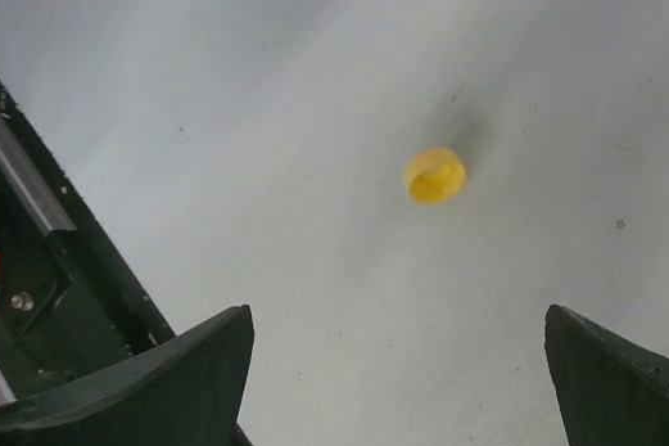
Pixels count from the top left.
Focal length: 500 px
Relative to the end effector, the yellow cap falls on the right.
Seen from the camera, the yellow cap lies at a depth of 247 millimeters.
